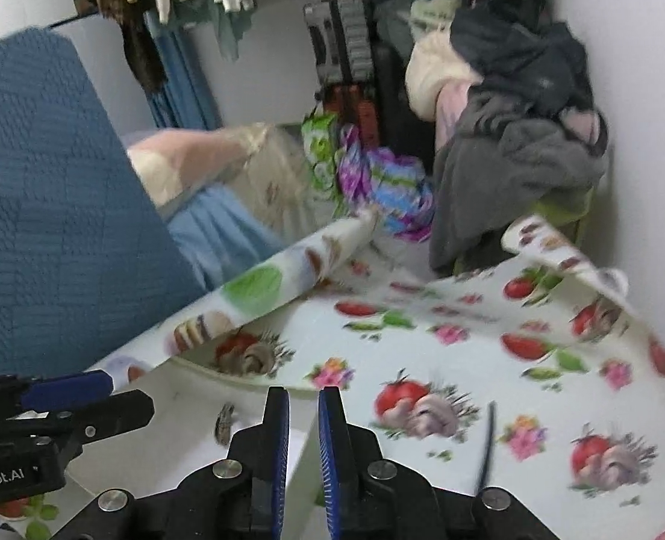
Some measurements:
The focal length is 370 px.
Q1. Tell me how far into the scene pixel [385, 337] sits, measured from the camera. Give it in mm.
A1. 471 mm

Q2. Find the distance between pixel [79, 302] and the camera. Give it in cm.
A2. 36.6 cm

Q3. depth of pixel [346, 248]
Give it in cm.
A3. 67.3 cm

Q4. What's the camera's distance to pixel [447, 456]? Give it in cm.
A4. 33.9 cm

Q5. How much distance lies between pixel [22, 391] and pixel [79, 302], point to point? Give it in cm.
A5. 26.1 cm

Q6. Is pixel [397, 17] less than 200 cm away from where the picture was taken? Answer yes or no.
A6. Yes

